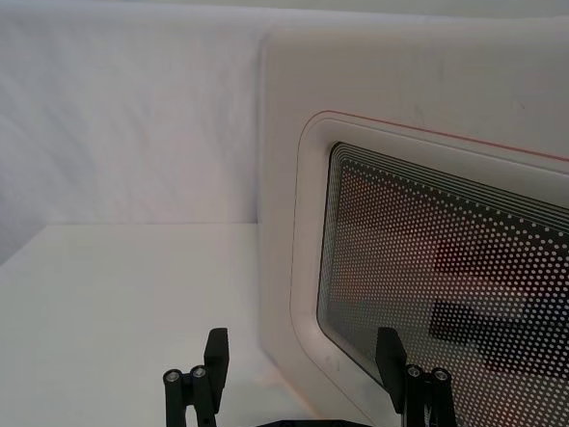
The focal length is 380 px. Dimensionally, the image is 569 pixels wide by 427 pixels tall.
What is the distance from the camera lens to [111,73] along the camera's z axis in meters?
0.470

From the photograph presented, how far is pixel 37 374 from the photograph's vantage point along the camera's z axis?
29.9 centimetres

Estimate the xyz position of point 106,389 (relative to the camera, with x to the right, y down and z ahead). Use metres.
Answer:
(-0.136, 0.135, 0.290)

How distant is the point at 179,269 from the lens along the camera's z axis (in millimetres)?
448

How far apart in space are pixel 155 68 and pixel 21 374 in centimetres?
35.8

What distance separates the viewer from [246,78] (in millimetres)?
493

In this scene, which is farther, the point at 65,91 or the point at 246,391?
the point at 65,91

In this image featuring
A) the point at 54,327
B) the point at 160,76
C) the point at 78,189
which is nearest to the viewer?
the point at 54,327

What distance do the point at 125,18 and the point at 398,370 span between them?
0.476 meters

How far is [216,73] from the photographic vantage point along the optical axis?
1.593ft

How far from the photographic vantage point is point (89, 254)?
0.465 metres

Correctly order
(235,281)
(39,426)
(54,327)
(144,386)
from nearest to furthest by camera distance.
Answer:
(39,426)
(144,386)
(54,327)
(235,281)

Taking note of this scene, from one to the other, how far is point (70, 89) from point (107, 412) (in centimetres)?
38.6

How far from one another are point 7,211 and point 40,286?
196 mm

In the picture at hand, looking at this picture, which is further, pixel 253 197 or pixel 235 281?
pixel 253 197

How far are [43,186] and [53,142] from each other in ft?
0.219

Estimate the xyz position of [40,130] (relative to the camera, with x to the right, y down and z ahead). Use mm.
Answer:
(-316, -108, 488)

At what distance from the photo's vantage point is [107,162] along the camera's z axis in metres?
0.517

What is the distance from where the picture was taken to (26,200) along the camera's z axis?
0.523 m

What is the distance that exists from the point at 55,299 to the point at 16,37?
311mm

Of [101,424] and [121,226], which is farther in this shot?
[121,226]

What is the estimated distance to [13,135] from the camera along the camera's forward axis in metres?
0.486

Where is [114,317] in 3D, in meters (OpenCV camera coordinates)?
(-0.163, 0.100, 0.364)
